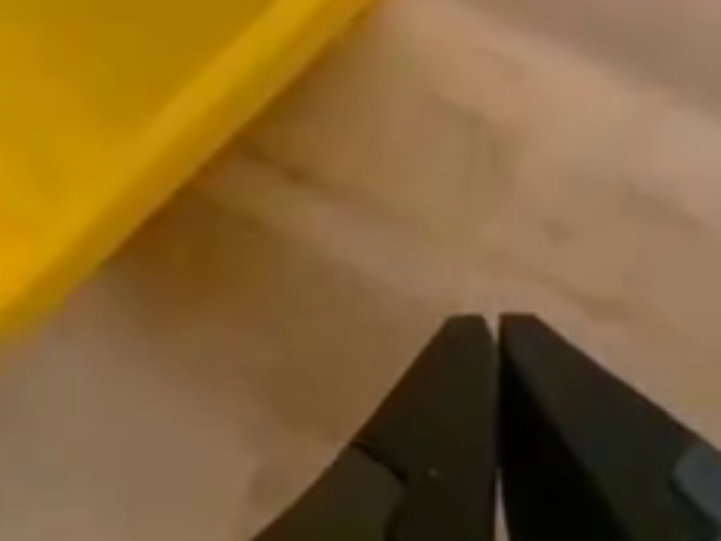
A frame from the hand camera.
Q1. How far is pixel (63, 112) from pixel (246, 292) in inches? Use a full sentence.
A1. Pixel (246, 292) lies at a distance from pixel (63, 112) of about 2 inches.

Q2. Pixel (320, 119) — depth in inches? Use a full sentence.
A2. The z-distance from the camera to pixel (320, 119) is 8 inches.

Q3. how far away is pixel (465, 159) from the camera in this shot
(in inches) Use a full sentence.
A3. The distance from the camera to pixel (465, 159) comes out to 8 inches.

Q4. Between pixel (608, 517) and pixel (233, 91), which is further from where the shot was taken? Use a full sentence.
A4. Comparing pixel (608, 517) and pixel (233, 91), the more distant object is pixel (233, 91).

Q5. Looking at this photo, what's the depth of pixel (63, 112) in inches? Use a full sentence.
A5. From where the picture was taken, pixel (63, 112) is about 8 inches away.

Q6. What distance separates pixel (301, 301) from the camera in inches? Use a full sentence.
A6. The depth at pixel (301, 301) is 8 inches.

Q7. How long would a straight line from pixel (301, 301) to pixel (608, 517) be in inches? Use a full sentence.
A7. The direct distance between pixel (301, 301) and pixel (608, 517) works out to 5 inches.

Q8. What's the z-distance of pixel (246, 292) from the camera in inches? Use a full sentence.
A8. In this image, the depth of pixel (246, 292) is roughly 8 inches.

